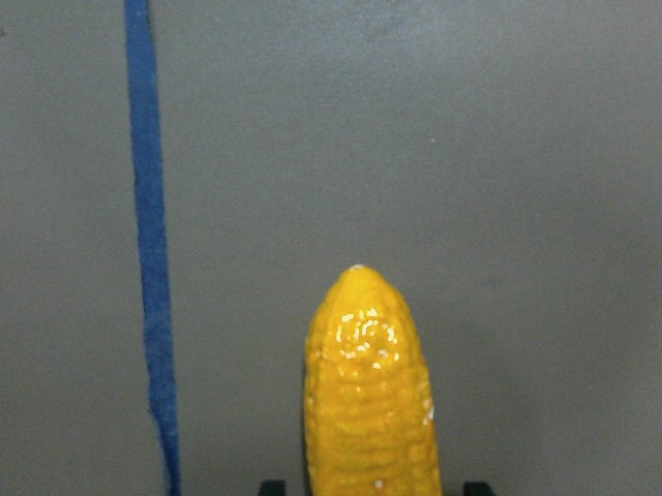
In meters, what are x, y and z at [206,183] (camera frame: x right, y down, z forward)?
(-0.043, -0.021, 0.162)

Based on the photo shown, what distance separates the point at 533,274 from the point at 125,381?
0.15m

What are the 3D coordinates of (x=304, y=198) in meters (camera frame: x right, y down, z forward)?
(-0.009, -0.016, 0.163)

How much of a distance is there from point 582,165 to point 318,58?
97 mm

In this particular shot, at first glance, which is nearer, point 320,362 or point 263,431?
point 320,362

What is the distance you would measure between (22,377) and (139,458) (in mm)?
49

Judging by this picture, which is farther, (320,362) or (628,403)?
(628,403)

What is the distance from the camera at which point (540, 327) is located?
0.17 meters

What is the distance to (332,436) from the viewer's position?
0.13 metres

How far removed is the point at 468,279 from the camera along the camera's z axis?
165 mm

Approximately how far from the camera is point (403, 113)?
0.528ft

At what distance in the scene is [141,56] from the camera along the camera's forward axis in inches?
6.25

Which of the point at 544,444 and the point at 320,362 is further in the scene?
the point at 544,444

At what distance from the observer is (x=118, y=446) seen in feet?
0.55

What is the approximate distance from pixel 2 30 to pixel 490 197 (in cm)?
17.3

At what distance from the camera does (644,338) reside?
0.550 ft

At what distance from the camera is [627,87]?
0.16 meters

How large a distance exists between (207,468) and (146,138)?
117mm

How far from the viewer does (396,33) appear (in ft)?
0.52

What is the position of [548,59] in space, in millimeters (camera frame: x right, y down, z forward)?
(73, -63, 160)

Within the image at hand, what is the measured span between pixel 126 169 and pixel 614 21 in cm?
17.2
